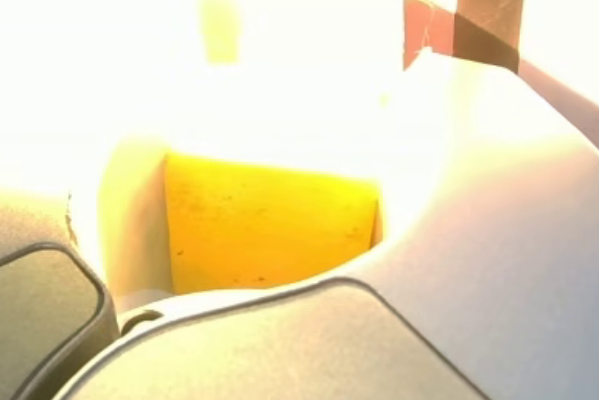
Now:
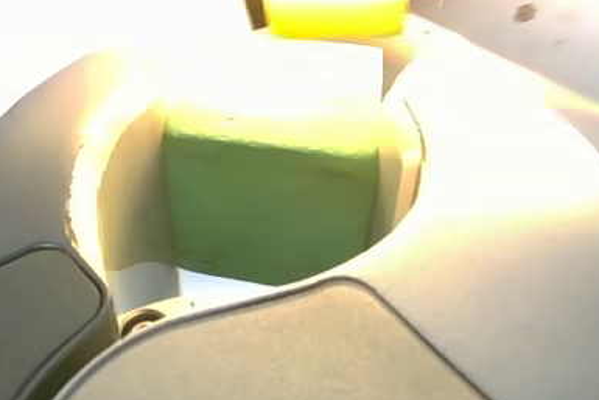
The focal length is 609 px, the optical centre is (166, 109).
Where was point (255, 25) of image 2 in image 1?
hidden
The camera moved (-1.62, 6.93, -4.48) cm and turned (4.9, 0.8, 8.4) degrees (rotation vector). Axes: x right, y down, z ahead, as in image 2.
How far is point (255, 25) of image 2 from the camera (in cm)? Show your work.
Same point in image 1: hidden, so can't triangulate
Depth by eye ≈ 27.6 cm
